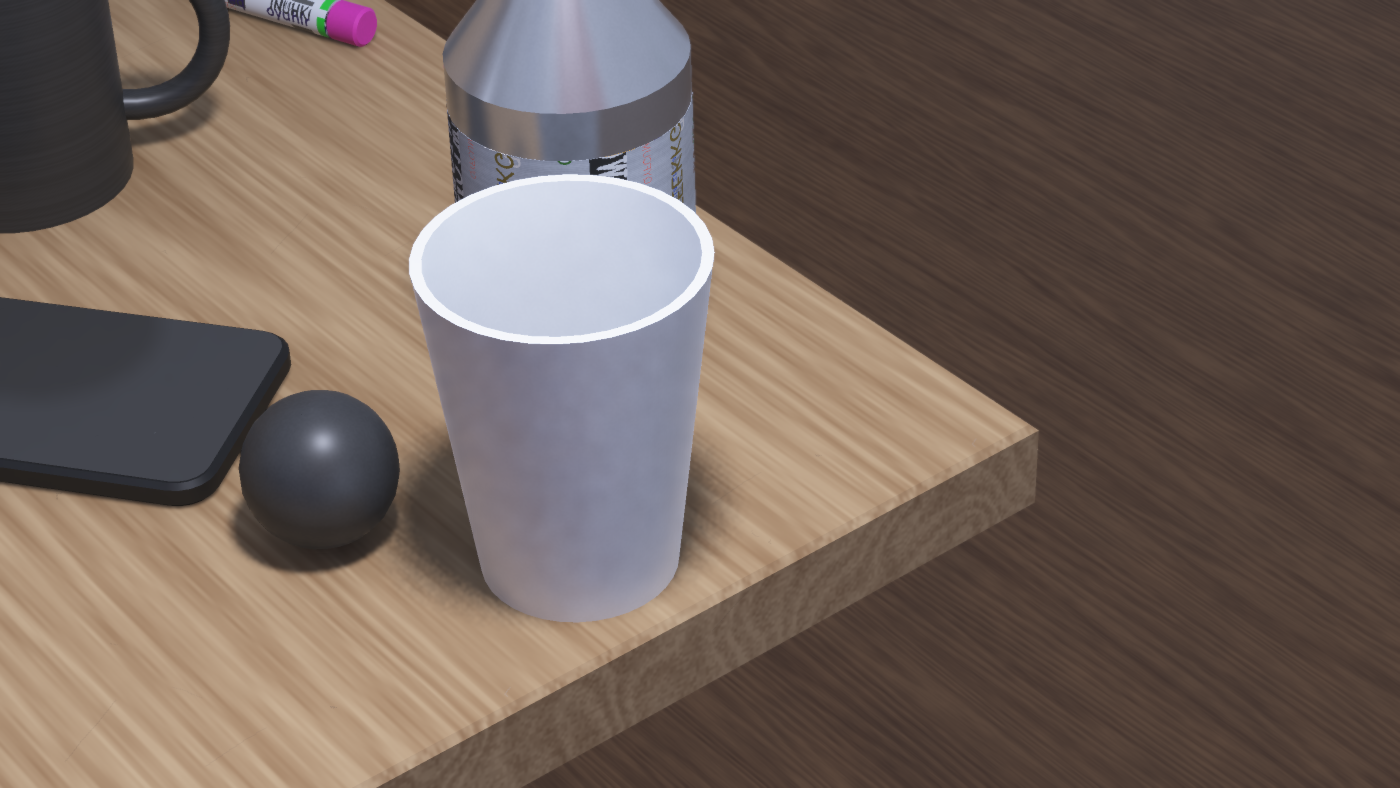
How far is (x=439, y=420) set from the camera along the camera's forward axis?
33.80 inches

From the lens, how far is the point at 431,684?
30.22 inches

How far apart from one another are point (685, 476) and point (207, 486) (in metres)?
0.141

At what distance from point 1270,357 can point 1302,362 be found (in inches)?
0.96

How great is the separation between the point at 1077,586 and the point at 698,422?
126.0 cm

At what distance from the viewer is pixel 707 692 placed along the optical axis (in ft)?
6.570

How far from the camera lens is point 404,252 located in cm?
92.9

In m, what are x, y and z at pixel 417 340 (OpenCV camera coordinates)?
(-0.084, -0.016, 0.891)

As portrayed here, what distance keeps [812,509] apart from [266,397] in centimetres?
16.3

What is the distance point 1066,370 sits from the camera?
2.287 metres

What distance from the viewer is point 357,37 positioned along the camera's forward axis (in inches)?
40.40

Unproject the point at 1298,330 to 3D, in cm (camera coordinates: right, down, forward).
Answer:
(46.2, -4.9, 232.2)

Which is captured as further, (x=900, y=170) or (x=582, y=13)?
(x=900, y=170)

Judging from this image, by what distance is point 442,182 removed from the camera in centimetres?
96.1

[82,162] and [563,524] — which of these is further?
[82,162]

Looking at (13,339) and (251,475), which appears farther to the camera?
(13,339)

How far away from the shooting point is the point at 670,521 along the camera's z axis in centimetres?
78.0
